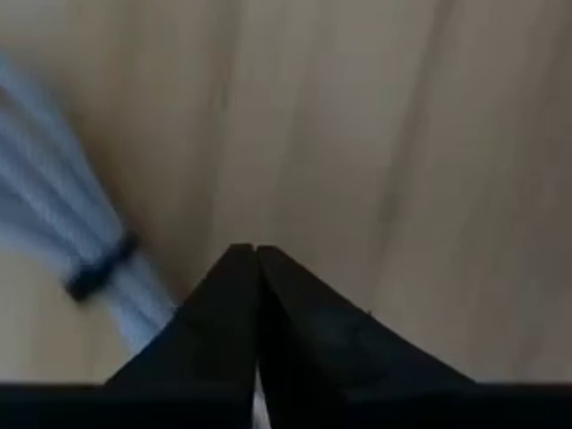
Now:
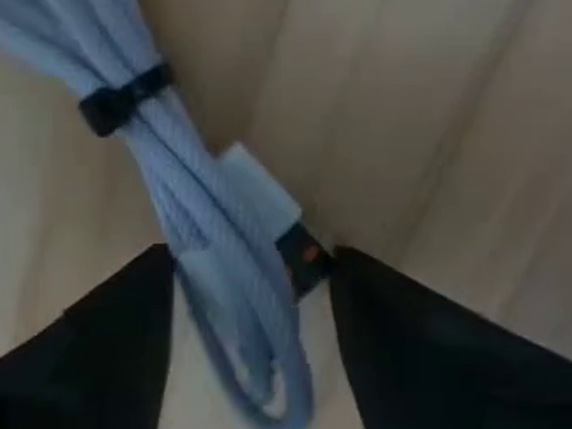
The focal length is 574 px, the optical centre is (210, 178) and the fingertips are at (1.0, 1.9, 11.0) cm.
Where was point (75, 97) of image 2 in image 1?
[55, 270]
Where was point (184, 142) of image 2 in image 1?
[151, 303]
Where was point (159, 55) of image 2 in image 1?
[124, 227]
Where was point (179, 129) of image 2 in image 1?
[147, 292]
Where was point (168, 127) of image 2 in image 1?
[137, 292]
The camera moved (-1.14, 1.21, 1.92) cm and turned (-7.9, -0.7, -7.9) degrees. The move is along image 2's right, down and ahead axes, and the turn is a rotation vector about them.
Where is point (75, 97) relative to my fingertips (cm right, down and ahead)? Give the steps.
Same point in image 1: (55, 270)
Lens distortion: small
Without the rotation = (55, 270) rotated by (7.9, 0.7, 7.9) degrees = (58, 169)
Disparity in y = 169 - 97 = 72 px
Pixels from centre = 169 - 178 = -9 px
Depth = (focal length × move down - pixels from centre × move ahead) / disparity = (574 × 1.21 - (-9) × 1.92) / 72 = (694.54 - (-17.28)) / 72 = 711.82 / 72 = 9.9 cm
Right of the camera = (x - centre x) × depth / focal length = (75 - 210) × 9.9 / 574 = -2.3 cm
Down from the camera = (y - centre y) × depth / focal length = (97 - 178) × 9.9 / 574 = -1.4 cm
From the fingertips = (right, down, depth) - fingertips = (-2.3, -1.4, 9.9) - (1.0, 1.9, 11.0) = (-3.3, -3.3, -1.1) cm
Is that point where the fingertips would close? no
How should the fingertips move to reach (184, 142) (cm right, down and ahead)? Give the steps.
Same point in image 1: (151, 303)
Lens distortion: small
Without the rotation = (151, 303) rotated by (7.9, 0.7, 7.9) degrees = (148, 214)
Disparity in y = 214 - 142 = 72 px
Pixels from centre = 214 - 178 = 36 px
Depth = (focal length × move down - pixels from centre × move ahead) / disparity = (574 × 1.21 - 36 × 1.92) / 72 = (694.54 - 69.12) / 72 = 625.42 / 72 = 8.7 cm
Right of the camera = (x - centre x) × depth / focal length = (184 - 210) × 8.7 / 574 = -0.4 cm
Down from the camera = (y - centre y) × depth / focal length = (142 - 178) × 8.7 / 574 = -0.5 cm
From the fingertips = (right, down, depth) - fingertips = (-0.4, -0.5, 8.7) - (1.0, 1.9, 11.0) = (-1.4, -2.4, -2.3) cm
Is that point where the fingertips would close? no
